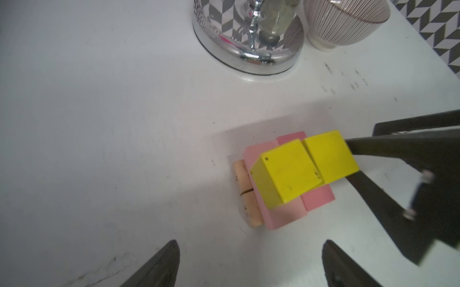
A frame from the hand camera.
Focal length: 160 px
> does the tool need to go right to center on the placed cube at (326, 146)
yes
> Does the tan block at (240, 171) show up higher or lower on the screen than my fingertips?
higher
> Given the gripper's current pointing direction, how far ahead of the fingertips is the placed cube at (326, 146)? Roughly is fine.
3 cm
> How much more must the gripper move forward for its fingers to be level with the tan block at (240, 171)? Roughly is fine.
5 cm
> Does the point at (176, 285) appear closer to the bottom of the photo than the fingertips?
yes
